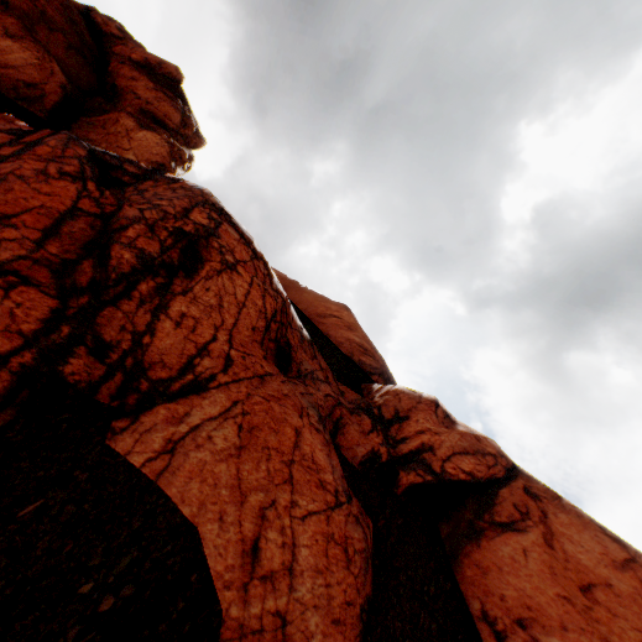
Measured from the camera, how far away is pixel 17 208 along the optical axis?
157 inches

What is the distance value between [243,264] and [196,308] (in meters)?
1.09

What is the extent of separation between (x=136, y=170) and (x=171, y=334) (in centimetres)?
322

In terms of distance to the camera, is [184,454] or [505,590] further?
[505,590]

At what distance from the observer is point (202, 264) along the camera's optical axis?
199 inches

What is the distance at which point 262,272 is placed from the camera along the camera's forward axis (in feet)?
19.4

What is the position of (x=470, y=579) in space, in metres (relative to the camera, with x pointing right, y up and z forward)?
(1.85, -3.20, 5.01)

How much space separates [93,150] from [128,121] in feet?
39.8

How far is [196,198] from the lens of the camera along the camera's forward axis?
564 cm

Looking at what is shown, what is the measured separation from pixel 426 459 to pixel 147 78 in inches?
793

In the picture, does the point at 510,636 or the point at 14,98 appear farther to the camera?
the point at 14,98

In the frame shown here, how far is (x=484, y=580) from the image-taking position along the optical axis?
5.01 meters

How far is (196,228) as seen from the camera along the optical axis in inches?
203

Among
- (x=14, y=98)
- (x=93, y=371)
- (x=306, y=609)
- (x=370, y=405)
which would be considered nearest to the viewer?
(x=306, y=609)

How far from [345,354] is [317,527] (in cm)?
552

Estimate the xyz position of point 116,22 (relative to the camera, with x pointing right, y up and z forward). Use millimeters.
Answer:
(-9803, 14310, 18539)

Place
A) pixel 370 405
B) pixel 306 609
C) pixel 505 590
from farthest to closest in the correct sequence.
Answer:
pixel 370 405
pixel 505 590
pixel 306 609

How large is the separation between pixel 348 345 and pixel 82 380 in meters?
6.42

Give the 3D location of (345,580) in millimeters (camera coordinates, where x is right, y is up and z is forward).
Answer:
(226, -2415, 3729)

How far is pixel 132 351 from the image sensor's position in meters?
4.05

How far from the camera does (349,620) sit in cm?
353

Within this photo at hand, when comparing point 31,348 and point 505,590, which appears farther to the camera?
point 505,590

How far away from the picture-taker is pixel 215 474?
387 cm
